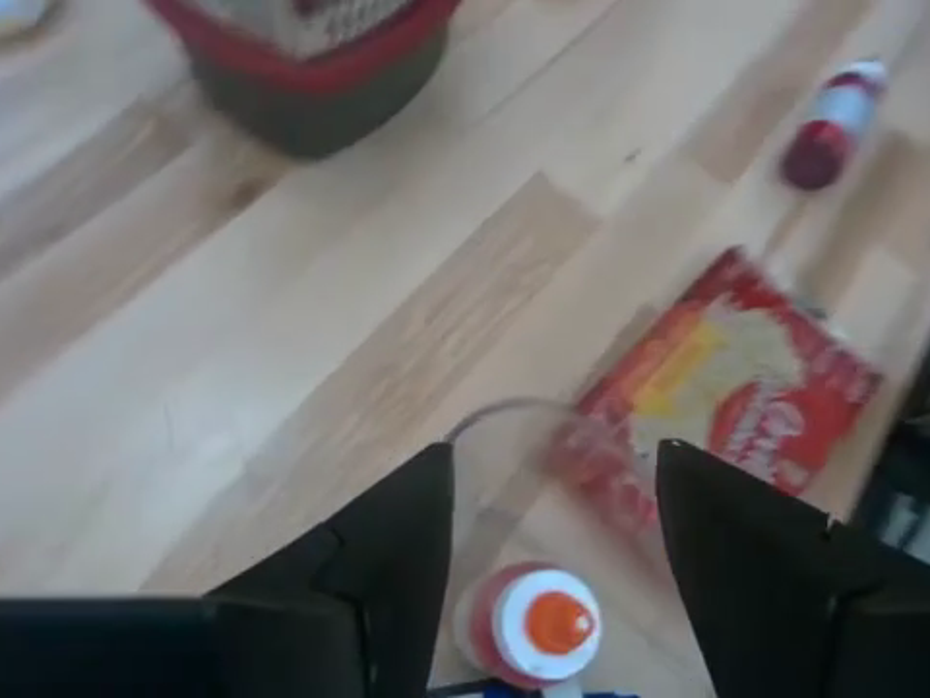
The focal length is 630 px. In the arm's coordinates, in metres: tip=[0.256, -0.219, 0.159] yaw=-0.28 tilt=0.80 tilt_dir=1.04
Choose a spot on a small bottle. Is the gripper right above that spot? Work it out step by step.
Small bottle: at (537, 625)
Spot straight below the gripper: (430, 566)
Gap right in the picture ≈ 0.015 m
Gap up in the picture ≈ -0.024 m
Picture right, in the arm's axes = (cos(yaw), sin(yaw)) = (cos(-0.28), sin(-0.28)) = (0.961, -0.276)
Picture up, in the arm's axes = (-sin(yaw), cos(yaw)) = (0.276, 0.961)
Move = gap right · picture right + gap up · picture up = 0.015 · (0.961, -0.276) + (-0.024) · (0.276, 0.961) = (0.008, -0.027) m
Goal = tip + move = (0.256, -0.219) + (0.008, -0.027) = (0.264, -0.246) m
Distance to move = √(0.008² + (-0.027)²) = 0.028 m
Lined up (within 0.02 m)? 0.028 ≥ 0.02, so no
